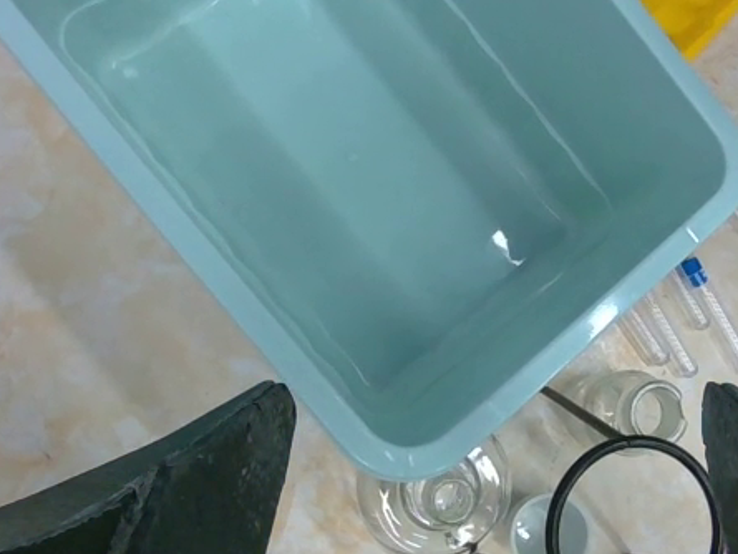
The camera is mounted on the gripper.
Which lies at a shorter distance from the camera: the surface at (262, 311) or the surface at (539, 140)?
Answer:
the surface at (262, 311)
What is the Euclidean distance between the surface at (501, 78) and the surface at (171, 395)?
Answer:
24.9 cm
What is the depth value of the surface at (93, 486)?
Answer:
9.7 cm
